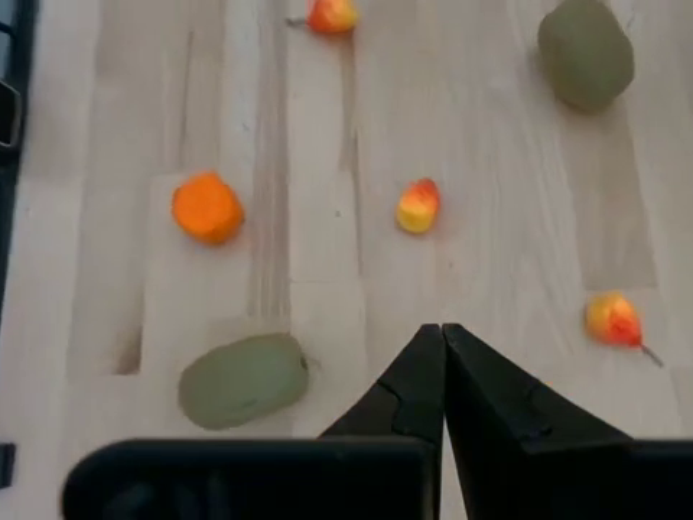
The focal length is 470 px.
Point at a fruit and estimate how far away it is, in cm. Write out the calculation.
Position in the image: (207, 204)
Opposite edges: (183, 183), (232, 236)
Size in the image = sqrt((232 - 183)^2 + (236 - 183)^2) = 72 px
True size ≈ 4.2 cm
Distance = focal length * true size / size in the image = 470 * 4.2 / 72 = 27.4 cm
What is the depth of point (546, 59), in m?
0.309
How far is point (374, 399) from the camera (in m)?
0.069
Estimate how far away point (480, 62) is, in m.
0.329
